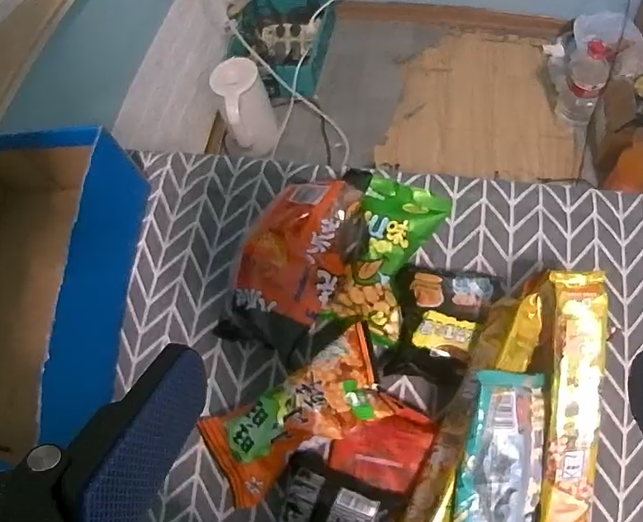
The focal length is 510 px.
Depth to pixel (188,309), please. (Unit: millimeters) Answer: 458 mm or so.
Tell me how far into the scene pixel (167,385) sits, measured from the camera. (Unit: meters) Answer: Somewhere near 0.099 m.
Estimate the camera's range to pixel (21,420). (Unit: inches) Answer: The camera is 17.3 in from pixel (21,420).
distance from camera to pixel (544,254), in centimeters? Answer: Looks like 42.0 cm.
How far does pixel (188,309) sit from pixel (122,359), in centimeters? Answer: Roughly 8.3 cm in a straight line.
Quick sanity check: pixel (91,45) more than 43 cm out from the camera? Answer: yes
